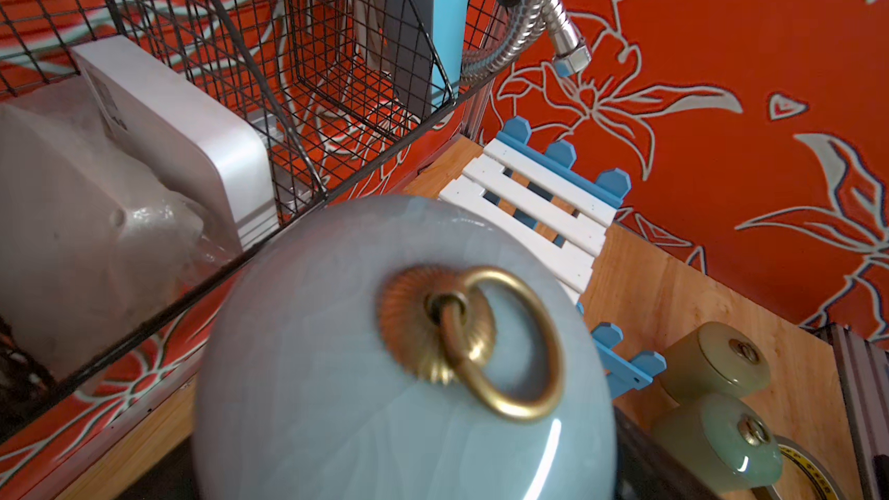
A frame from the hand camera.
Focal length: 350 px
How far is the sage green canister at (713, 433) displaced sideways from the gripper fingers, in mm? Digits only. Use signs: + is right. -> 302
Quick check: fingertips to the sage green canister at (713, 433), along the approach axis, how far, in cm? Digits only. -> 16.3
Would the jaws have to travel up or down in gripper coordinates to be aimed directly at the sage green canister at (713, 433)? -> down
